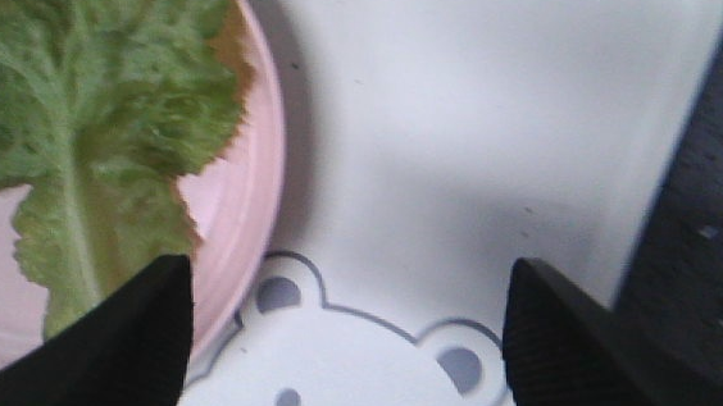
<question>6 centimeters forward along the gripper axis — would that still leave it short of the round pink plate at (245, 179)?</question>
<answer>Yep</answer>
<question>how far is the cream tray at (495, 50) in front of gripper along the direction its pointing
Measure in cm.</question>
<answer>12.0</answer>
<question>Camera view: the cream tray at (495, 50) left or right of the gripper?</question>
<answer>right</answer>
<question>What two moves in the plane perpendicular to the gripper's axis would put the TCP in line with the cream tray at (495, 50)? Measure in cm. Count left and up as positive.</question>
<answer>-5.2, 2.2</answer>
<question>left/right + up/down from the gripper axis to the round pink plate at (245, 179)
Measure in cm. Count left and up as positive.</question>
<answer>3.9, -2.7</answer>
